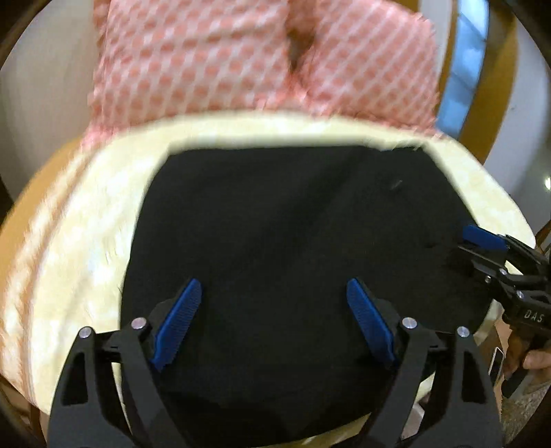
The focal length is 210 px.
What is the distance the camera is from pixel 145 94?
0.283 m

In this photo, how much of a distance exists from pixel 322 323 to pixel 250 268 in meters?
0.053

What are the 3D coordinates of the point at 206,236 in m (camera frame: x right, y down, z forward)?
(-0.046, 0.007, 0.136)

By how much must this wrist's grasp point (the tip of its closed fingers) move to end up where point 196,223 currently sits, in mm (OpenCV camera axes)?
(-55, -36, 11)

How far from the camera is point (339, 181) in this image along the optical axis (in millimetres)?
172

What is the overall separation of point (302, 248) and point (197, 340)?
85 millimetres

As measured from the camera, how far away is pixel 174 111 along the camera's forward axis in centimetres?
32.4

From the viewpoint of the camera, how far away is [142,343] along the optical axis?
5.6 cm

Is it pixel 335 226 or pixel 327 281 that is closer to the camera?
pixel 327 281

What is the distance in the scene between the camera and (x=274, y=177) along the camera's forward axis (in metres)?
0.168

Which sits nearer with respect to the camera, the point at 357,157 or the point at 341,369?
the point at 341,369

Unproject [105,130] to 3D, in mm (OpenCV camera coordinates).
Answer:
(-366, -205, 314)

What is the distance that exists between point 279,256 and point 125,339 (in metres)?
0.098

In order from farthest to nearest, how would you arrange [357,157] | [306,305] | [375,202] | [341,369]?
1. [357,157]
2. [375,202]
3. [306,305]
4. [341,369]

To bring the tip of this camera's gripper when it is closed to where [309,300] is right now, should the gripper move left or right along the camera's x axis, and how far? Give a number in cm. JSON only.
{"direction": "right", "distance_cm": 2.0}

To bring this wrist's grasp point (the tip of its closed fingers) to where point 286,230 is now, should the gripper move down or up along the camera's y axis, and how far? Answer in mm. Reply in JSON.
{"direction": "up", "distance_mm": 31}

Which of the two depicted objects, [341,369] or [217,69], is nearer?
[341,369]

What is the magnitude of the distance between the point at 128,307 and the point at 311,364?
0.368 feet

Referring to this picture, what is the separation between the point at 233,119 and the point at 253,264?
0.955 feet

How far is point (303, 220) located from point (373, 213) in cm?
5.9

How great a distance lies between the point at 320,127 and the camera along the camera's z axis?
0.324m

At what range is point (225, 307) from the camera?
0.110 meters

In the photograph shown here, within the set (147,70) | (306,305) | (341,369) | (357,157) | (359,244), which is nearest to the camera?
(341,369)

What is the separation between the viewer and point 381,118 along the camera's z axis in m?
0.403

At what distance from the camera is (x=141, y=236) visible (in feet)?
0.437

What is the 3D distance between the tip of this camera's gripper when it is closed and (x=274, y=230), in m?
0.033

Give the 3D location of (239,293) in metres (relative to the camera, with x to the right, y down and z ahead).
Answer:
(-0.020, 0.039, 0.116)
